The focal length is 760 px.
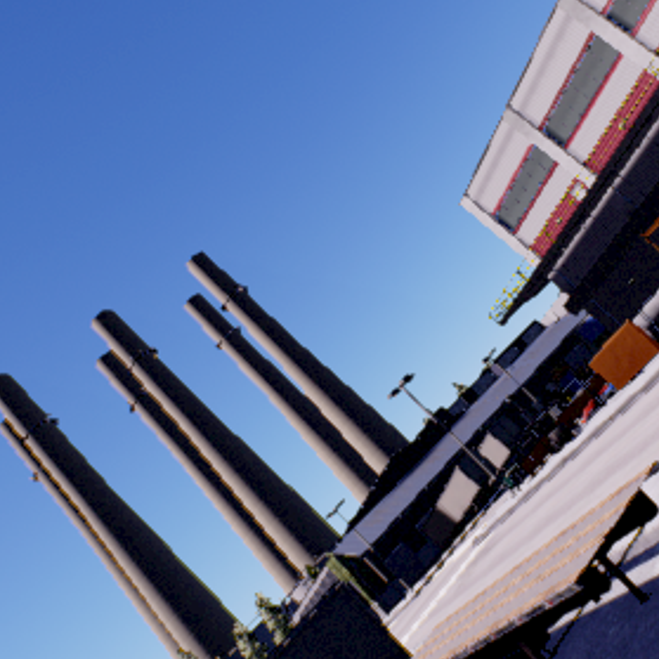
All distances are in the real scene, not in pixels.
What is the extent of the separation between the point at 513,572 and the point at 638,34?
29296 mm

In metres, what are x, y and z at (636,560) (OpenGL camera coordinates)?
(5.84, -4.24, -14.23)

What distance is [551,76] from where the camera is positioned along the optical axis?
3830 cm

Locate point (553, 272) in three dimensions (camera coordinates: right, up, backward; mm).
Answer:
(14437, 3745, -46400)

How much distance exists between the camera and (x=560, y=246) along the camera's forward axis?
44.6m

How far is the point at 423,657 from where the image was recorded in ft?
52.4

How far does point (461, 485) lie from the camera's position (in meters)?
69.6

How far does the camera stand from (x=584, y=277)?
142ft

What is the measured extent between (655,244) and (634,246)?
1.37 meters

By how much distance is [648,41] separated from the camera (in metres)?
33.2

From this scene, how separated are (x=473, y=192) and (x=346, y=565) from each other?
146 ft

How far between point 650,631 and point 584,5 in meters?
31.9

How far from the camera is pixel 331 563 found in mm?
80307

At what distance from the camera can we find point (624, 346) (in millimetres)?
34166

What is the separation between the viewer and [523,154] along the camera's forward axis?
42.9 m

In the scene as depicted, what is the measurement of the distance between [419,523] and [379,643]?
6329 centimetres

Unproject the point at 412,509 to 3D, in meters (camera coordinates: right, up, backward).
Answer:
(9.40, -18.32, -82.35)
